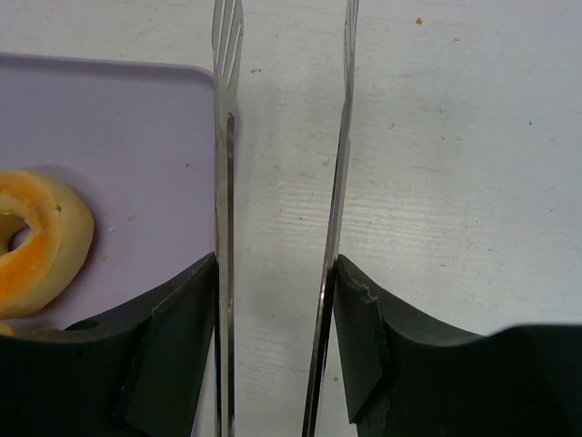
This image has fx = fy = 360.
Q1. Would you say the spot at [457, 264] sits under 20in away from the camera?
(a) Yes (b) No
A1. (a) Yes

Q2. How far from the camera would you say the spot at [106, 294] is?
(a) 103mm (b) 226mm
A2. (b) 226mm

